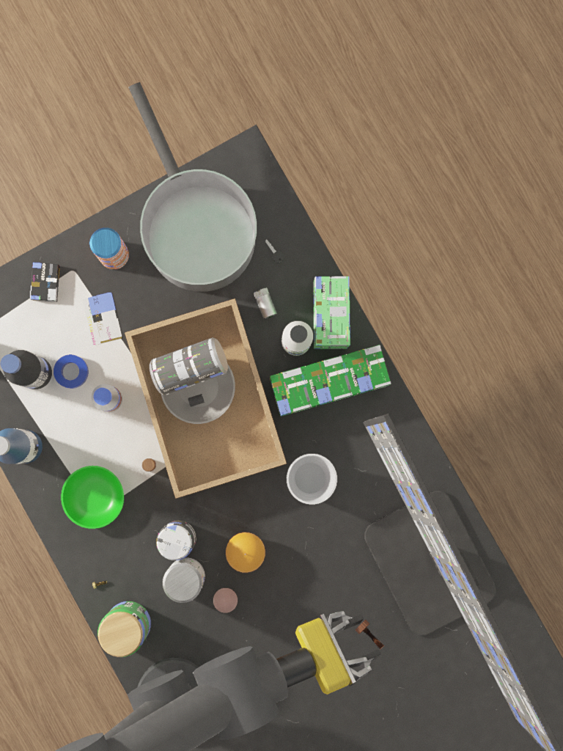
Please report the distance between the lens and the box at 331,312.
2.18 meters
Estimate the camera's range to point 214,348.
2.12 meters
Based on this photo, what's the distance between point 357,244 and the bottle at 106,397?
1.11 meters
